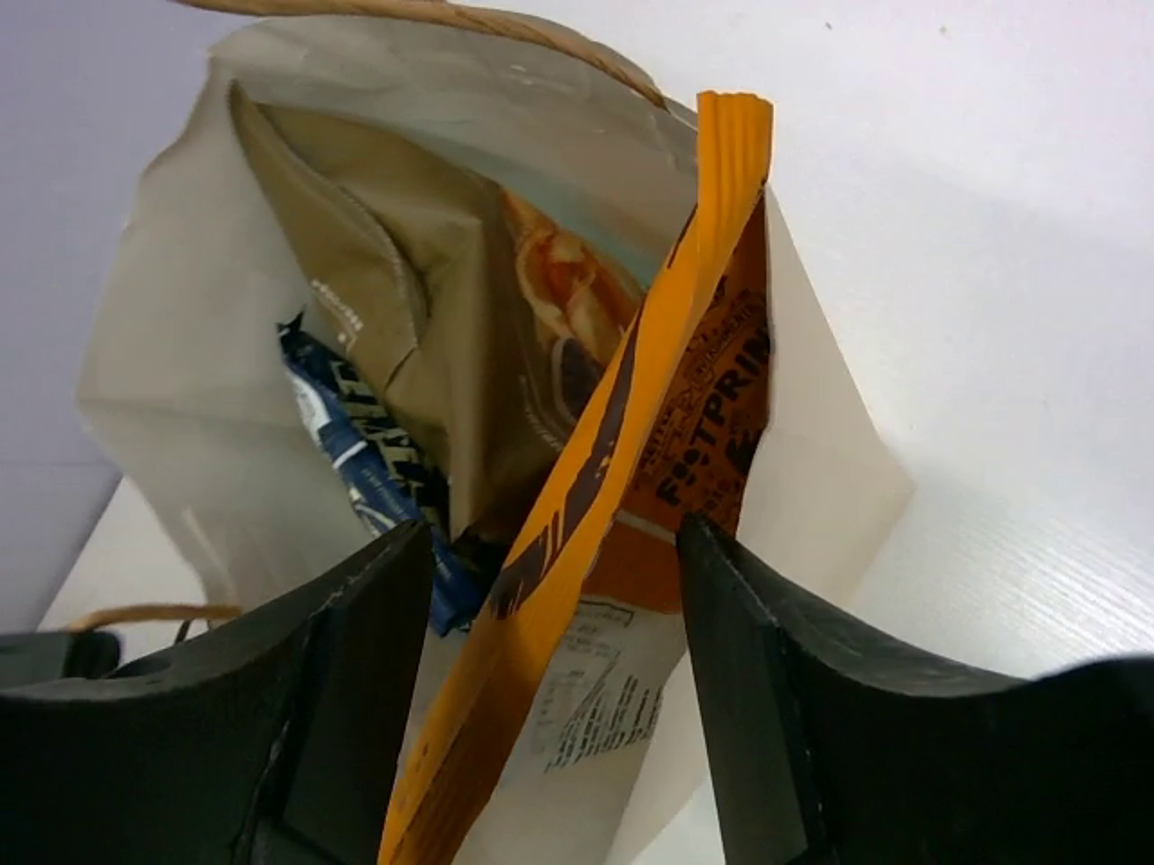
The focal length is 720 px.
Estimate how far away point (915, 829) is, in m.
0.053
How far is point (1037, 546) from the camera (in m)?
0.380
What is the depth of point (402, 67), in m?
0.222
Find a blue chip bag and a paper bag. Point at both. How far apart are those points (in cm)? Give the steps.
Blue chip bag: pixel (393, 485), depth ≈ 26.1 cm
Paper bag: pixel (186, 397), depth ≈ 27.7 cm
Gap in the image plane ≈ 9.2 cm
Depth gap = 27.7 - 26.1 = 1.6 cm
Distance = sqrt(gap in the image plane^2 + depth gap^2) = sqrt(9.2^2 + 1.6^2) = 9.3 cm
